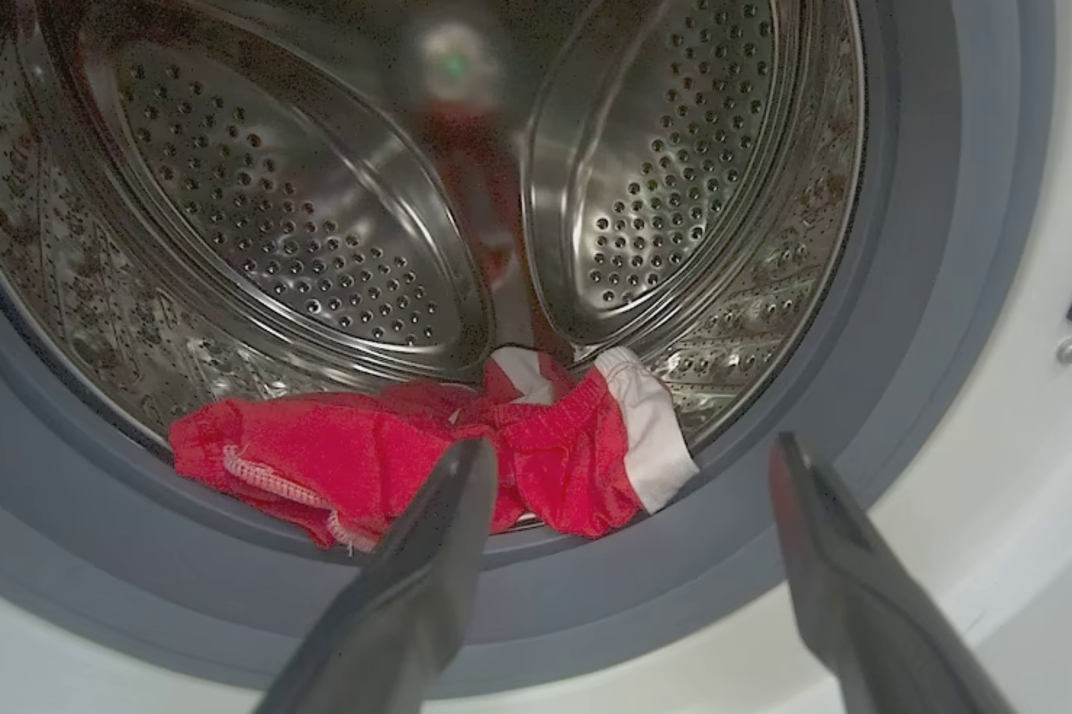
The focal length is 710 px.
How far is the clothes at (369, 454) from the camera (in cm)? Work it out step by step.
Actual size ≈ 19.6 cm
Edges: (174, 464), (683, 438)
Apparent size = √((683 − 174)² + (464 − 438)²) = 510 px
Depth = focal length × actual size / apparent size = 710 × 19.6 / 510 = 27.3 cm
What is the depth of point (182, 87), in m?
0.455
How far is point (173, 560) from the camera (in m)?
0.231
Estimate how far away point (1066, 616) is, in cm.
27.8
